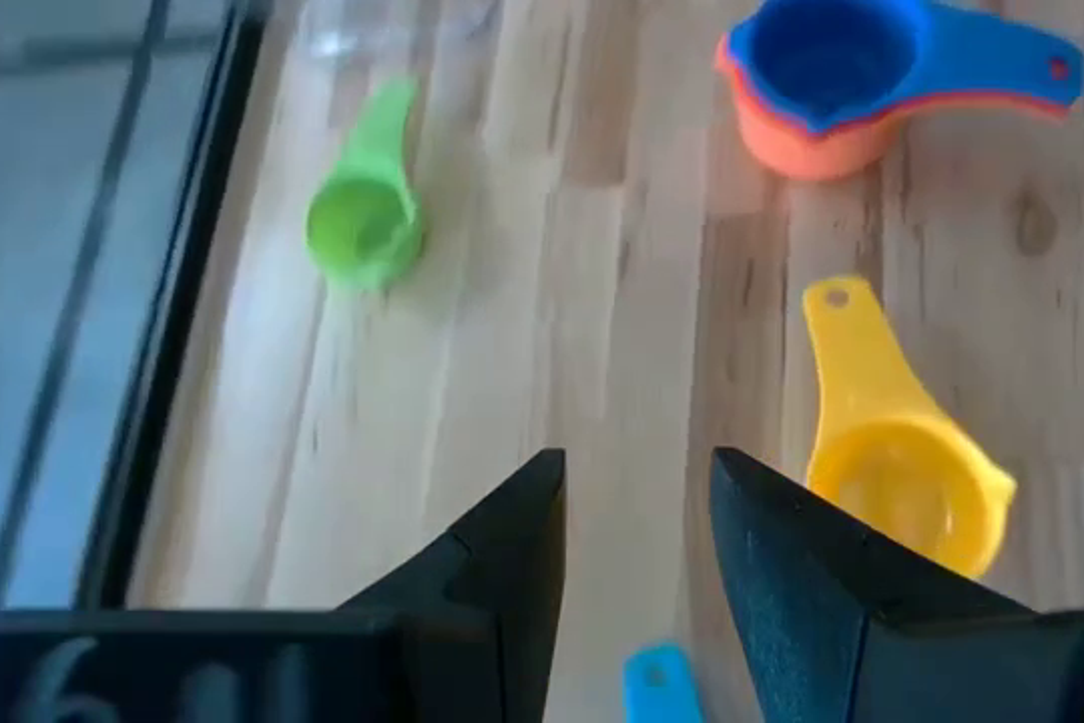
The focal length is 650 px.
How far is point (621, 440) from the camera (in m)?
0.326
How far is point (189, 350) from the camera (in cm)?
40.9
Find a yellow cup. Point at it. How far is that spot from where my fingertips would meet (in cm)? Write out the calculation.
Where the fingertips would meet: pixel (646, 481), depth ≈ 11.0 cm
Yellow cup: pixel (900, 470), depth ≈ 28.5 cm
Forward = object depth − fingertip depth = 28.5 − 11.0 = 17.5 cm
Right of the fingertips ≈ 12.8 cm
Down from the fingertips ≈ 2.6 cm
Straight-line distance = √(forward² + right² + down²) = √(17.5² + 12.8² + 2.6²) = 21.8 cm
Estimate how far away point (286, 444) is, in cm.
37.5
